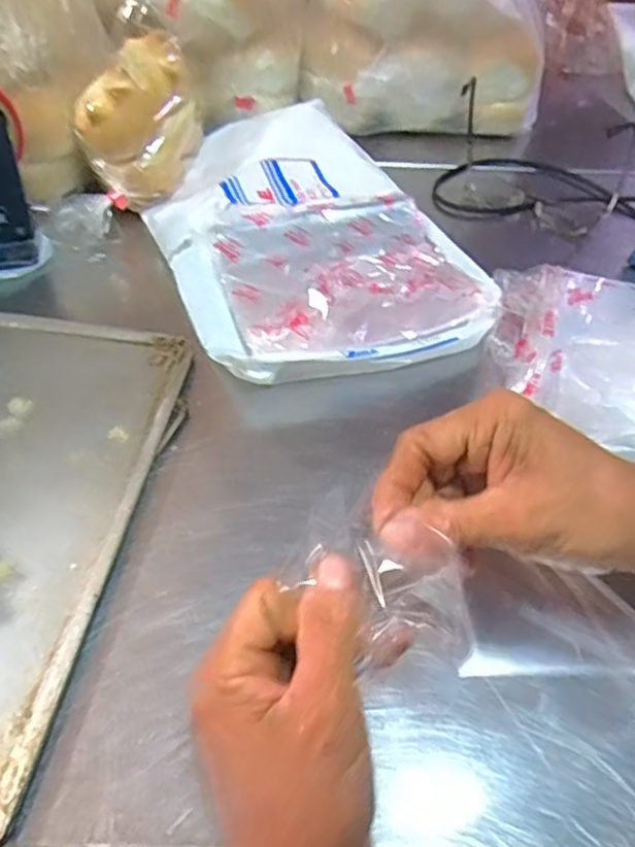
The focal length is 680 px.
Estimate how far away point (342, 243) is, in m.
0.539
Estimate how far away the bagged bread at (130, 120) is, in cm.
59.7
